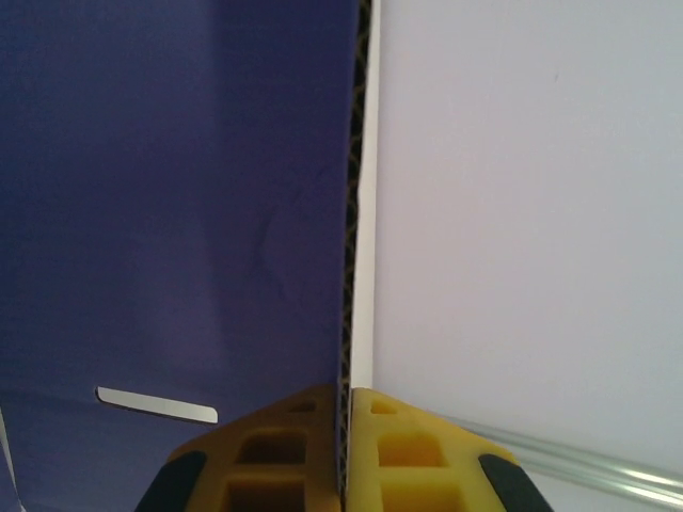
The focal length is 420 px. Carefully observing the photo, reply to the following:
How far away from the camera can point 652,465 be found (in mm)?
559

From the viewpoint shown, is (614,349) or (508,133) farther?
(614,349)

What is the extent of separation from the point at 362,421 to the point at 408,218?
461mm

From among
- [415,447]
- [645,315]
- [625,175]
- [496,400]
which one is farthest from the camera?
[496,400]

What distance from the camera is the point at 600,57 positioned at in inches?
14.71

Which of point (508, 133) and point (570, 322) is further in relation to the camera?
point (570, 322)

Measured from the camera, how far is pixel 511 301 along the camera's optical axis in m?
0.525

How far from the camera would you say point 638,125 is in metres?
0.387

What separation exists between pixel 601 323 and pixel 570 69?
0.293 m

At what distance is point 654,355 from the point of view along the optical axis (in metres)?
0.486

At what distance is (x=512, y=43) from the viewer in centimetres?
39.4

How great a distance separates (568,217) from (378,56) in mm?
268

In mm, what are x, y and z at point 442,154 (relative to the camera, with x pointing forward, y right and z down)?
(470, 111, -114)

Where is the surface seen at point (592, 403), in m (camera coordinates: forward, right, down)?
(0.550, 0.332, 0.198)

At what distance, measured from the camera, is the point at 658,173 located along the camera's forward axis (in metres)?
0.399

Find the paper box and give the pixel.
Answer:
[181, 213]

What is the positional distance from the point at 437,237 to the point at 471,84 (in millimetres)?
181

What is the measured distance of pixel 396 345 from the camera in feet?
2.067
